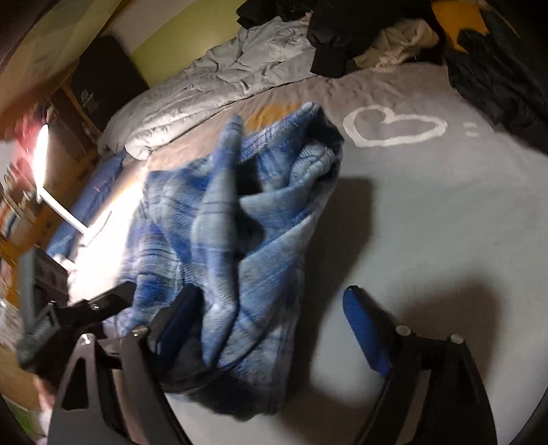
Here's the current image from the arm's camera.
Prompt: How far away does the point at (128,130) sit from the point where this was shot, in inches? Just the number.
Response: 28.1

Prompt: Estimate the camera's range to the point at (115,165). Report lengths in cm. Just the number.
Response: 81.6

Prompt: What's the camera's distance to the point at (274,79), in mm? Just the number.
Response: 497

